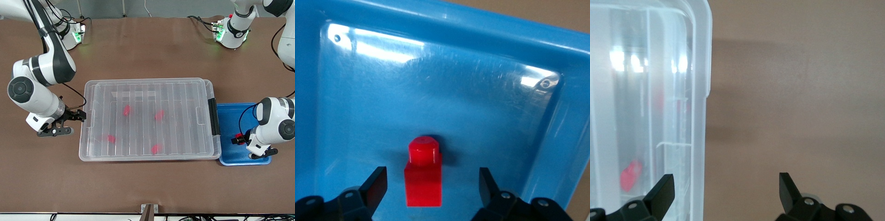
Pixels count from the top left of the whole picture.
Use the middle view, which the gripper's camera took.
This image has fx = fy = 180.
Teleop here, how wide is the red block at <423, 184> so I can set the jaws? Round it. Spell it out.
Three centimetres.

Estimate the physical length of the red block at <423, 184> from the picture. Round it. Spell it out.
Six centimetres.

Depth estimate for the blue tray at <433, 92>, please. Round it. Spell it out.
Sixteen centimetres.

